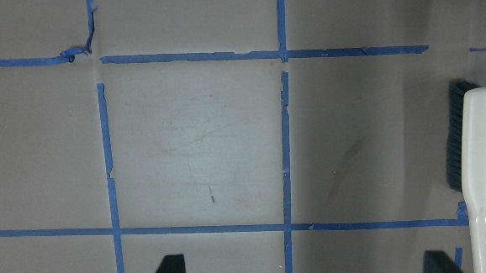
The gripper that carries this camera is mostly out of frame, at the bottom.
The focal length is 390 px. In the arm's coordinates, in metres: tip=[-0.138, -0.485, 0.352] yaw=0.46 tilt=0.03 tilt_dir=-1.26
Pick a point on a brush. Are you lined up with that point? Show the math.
Brush: at (473, 103)
Going straight down, the gripper lands at: (283, 127)
Offset right in the picture ~ 0.220 m
Offset up in the picture ~ 0.032 m
Picture right, in the arm's axes = (cos(yaw), sin(yaw)) = (cos(0.46), sin(0.46)) = (0.896, 0.444)
Picture up, in the arm's axes = (-sin(yaw), cos(yaw)) = (-0.444, 0.896)
Move = offset right * picture right + offset up * picture up = 0.220 * (0.896, 0.444) + 0.032 * (-0.444, 0.896) = (0.183, 0.126) m
Goal = tip + move = (-0.138, -0.485) + (0.183, 0.126) = (0.045, -0.359) m
Length of the move = sqrt(0.183**2 + 0.126**2) = 0.222 m
Lined up (within 0.02 m)? 0.222 >= 0.02, so no
